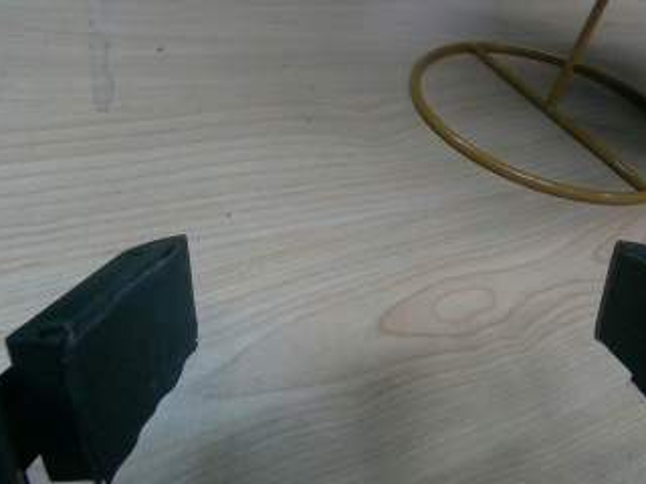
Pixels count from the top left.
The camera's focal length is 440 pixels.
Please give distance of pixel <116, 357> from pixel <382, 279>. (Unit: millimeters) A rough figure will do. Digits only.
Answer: 96
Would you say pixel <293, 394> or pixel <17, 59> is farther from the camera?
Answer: pixel <17, 59>
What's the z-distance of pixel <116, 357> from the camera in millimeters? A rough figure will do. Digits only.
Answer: 70
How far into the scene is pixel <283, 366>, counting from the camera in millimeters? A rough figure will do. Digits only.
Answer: 126
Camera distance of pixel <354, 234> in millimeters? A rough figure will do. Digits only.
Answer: 163
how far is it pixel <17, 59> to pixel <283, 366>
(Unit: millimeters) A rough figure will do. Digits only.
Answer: 207
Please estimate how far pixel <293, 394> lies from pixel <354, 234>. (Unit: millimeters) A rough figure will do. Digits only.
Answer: 65
